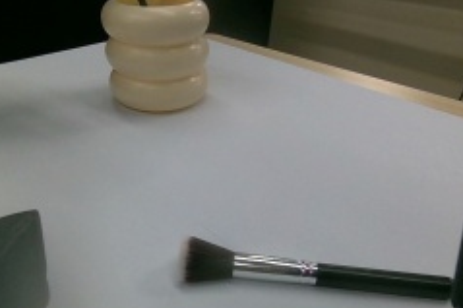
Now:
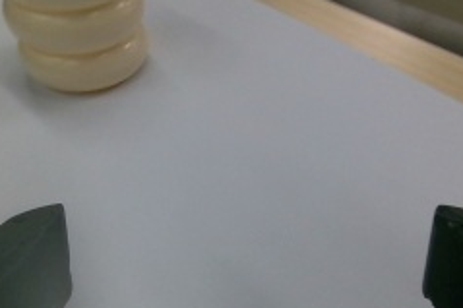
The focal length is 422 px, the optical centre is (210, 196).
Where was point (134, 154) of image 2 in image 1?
[207, 147]
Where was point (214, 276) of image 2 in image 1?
[289, 211]
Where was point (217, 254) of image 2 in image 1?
[289, 199]
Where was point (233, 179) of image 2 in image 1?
[288, 159]
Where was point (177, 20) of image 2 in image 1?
[216, 74]
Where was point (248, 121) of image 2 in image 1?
[289, 128]
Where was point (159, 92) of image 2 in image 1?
[216, 113]
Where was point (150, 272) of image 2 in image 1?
[240, 209]
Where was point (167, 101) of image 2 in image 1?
[223, 118]
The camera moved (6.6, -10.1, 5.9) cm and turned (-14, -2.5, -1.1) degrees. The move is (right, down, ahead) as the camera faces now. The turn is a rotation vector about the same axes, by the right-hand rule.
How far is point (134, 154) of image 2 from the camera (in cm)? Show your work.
Same point in image 1: (207, 147)
Lens distortion: small
With the camera's turn undone = (207, 147) rotated by (14, 2.5, 1.1) degrees = (228, 37)
Parallax in y = 37 − 154 = -117 px
Pixels from centre = 37 − 196 = -159 px
Depth = (focal length × move down − pixels from centre × move ahead) / parallax = (422 × (-10.1) − (-159) × 5.9) / (-117) = (-4262.2 − (-938.1)) / (-117) = -3324.1 / (-117) = 28.4 cm
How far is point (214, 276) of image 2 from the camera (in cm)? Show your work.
Same point in image 1: (289, 211)
Lens distortion: small
With the camera's turn undone = (289, 211) rotated by (14, 2.5, 1.1) degrees = (311, 108)
Parallax in y = 108 − 276 = -168 px
Pixels from centre = 108 − 196 = -88 px
Depth = (focal length × move down − pixels from centre × move ahead) / parallax = (422 × (-10.1) − (-88) × 5.9) / (-168) = (-4262.2 − (-519.2)) / (-168) = -3743 / (-168) = 22.3 cm
